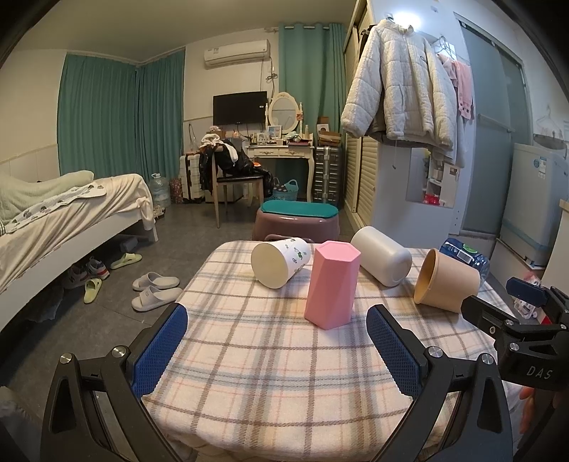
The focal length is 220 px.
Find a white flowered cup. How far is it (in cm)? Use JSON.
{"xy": [279, 261], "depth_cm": 30.8}
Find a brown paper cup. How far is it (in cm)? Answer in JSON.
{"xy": [444, 280], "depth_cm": 22.7}
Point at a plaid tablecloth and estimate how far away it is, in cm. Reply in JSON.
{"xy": [270, 359], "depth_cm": 21.3}
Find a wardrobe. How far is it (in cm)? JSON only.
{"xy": [387, 170], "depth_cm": 109.0}
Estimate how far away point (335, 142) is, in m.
2.133
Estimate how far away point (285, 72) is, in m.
2.165
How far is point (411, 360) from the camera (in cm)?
6.1
